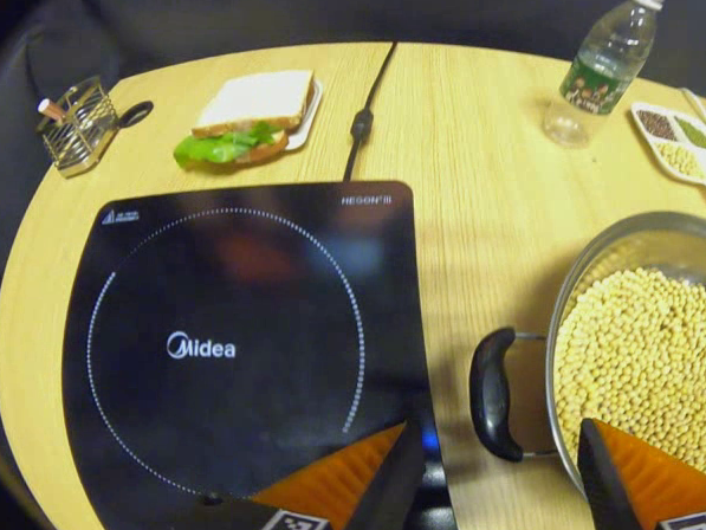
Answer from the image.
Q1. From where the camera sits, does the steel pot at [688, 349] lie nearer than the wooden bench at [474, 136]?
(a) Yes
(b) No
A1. a

